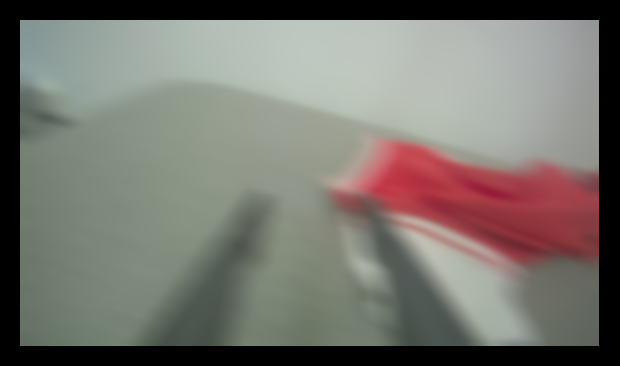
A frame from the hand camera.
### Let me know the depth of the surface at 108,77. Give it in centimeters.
Roughly 59 centimeters.

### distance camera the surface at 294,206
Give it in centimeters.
Roughly 21 centimeters.

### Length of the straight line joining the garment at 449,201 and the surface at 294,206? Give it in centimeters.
Roughly 14 centimeters.

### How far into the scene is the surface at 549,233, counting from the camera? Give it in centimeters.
Roughly 19 centimeters.

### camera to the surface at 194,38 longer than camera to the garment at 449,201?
Yes.

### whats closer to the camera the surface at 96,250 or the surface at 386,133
The surface at 96,250.

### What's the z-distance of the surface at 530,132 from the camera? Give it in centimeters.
Roughly 57 centimeters.

